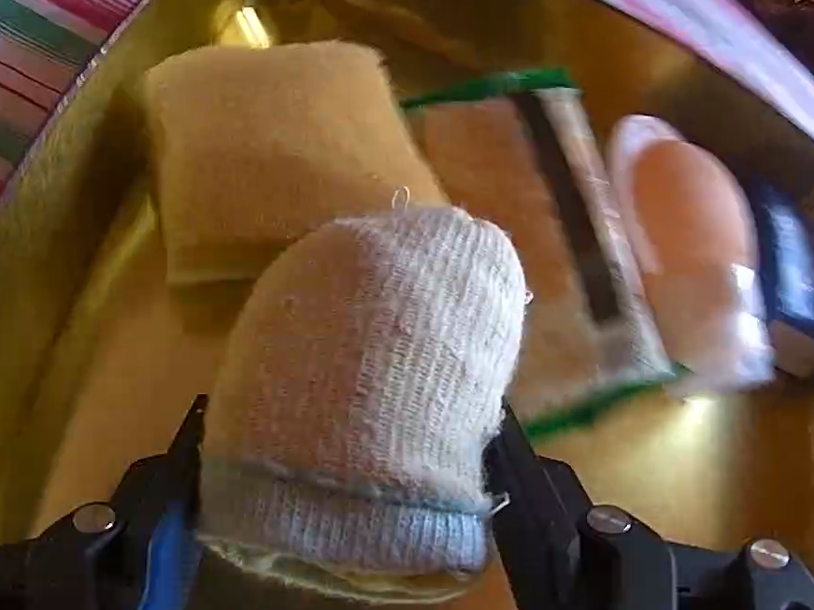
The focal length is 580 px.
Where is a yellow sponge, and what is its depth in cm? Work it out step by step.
Position in the image: (270, 144)
Edge pixels: (156, 172), (411, 138)
Apparent size = √((411 - 156)² + (172 - 138)²) = 257 px
Actual size ≈ 6.0 cm
Distance from the camera = focal length · actual size / apparent size = 580 · 6.0 / 257 = 13.5 cm
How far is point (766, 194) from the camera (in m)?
0.19
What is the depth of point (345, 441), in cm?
8.3
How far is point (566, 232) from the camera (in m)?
0.14
